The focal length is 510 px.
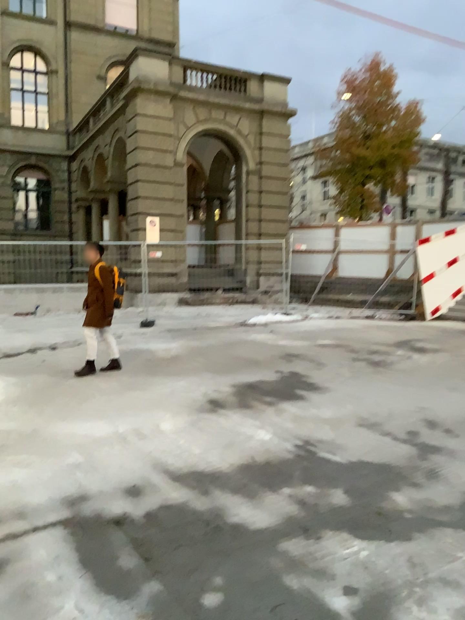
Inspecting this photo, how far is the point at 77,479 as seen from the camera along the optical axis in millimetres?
3508

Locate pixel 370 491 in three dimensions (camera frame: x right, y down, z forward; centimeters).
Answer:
(88, 120, 327)

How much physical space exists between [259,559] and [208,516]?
52cm

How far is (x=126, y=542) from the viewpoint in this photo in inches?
107

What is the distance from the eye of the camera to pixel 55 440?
4266 mm

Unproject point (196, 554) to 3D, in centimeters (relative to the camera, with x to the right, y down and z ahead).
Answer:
(-18, 126, 258)

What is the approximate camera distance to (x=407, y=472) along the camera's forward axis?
11.6 feet

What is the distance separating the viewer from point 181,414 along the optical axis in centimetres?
497

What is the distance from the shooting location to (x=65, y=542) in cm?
272

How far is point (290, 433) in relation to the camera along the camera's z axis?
4398mm

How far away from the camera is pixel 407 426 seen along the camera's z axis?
14.6ft

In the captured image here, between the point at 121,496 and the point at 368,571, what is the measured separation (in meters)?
1.57

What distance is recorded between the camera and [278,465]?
3.73m

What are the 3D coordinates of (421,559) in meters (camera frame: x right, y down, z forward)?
(0.93, 1.25, 2.51)
